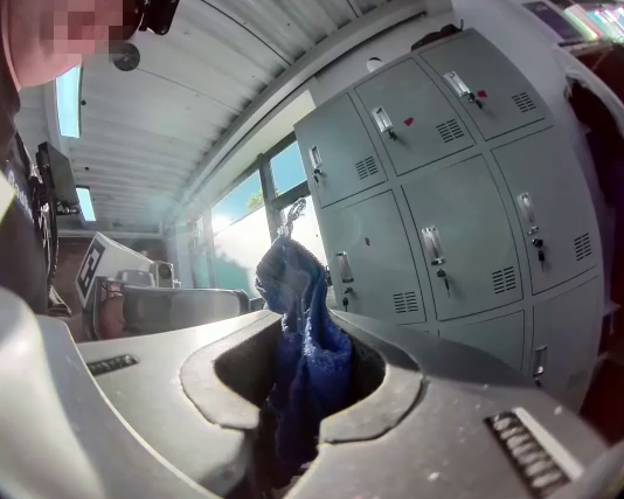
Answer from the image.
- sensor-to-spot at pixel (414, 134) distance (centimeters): 43.7
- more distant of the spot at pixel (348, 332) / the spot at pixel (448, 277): spot at pixel (448, 277)
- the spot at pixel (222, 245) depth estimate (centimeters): 268.8
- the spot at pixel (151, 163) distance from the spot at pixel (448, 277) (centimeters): 312.6
